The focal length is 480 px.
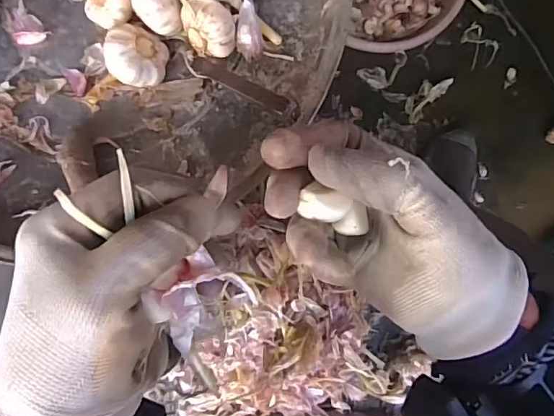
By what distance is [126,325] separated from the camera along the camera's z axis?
0.213 meters

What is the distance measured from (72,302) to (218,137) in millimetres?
200

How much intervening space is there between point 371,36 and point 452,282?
1.750 feet

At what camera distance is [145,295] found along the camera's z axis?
0.238 metres

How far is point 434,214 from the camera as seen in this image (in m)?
0.233

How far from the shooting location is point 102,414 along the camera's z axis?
232 mm

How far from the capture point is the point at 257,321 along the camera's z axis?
2.258ft

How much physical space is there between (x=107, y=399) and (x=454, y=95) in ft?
2.289

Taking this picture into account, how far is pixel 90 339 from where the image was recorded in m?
0.206

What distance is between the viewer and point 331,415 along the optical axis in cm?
75.8

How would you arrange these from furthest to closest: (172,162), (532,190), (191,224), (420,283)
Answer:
1. (532,190)
2. (172,162)
3. (420,283)
4. (191,224)

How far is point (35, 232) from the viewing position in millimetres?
224

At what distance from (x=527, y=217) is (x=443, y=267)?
2.055 ft

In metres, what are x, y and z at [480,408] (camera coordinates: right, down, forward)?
(0.120, 0.117, 0.278)

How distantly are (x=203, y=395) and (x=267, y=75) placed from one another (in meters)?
0.551

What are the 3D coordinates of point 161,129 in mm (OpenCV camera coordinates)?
(-92, -64, 388)

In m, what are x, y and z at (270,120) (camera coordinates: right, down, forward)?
(-0.004, -0.068, 0.371)

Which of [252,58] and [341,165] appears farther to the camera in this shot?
[252,58]

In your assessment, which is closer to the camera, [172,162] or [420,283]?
[420,283]

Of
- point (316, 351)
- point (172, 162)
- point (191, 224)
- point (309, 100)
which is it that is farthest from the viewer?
point (316, 351)

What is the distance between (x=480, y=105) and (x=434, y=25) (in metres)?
0.172

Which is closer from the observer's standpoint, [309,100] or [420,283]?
[420,283]

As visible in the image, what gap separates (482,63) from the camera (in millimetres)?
760
